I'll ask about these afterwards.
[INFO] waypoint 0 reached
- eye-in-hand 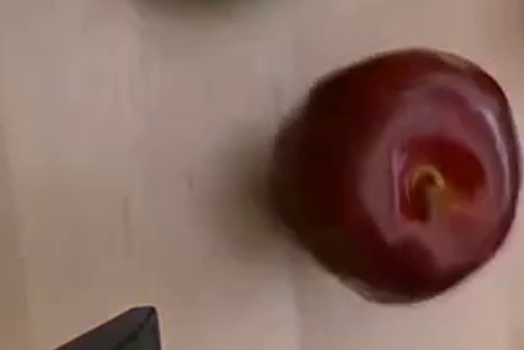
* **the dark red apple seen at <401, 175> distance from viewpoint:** 17 cm
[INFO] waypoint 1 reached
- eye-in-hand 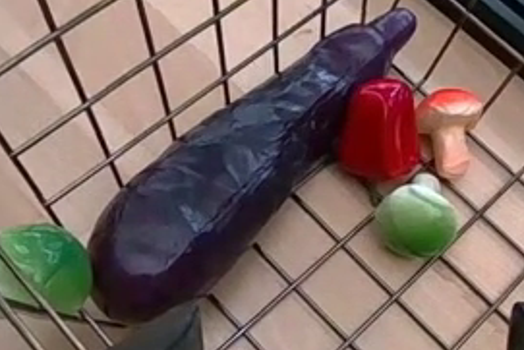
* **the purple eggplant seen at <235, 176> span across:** 4 cm
